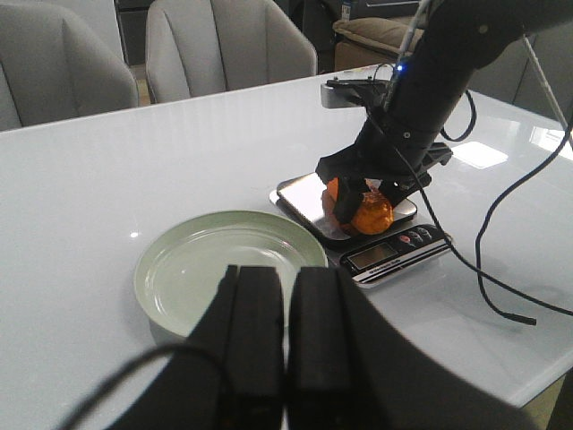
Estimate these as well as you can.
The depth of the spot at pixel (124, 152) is 74 centimetres.
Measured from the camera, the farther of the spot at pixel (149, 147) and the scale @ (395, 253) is the spot at pixel (149, 147).
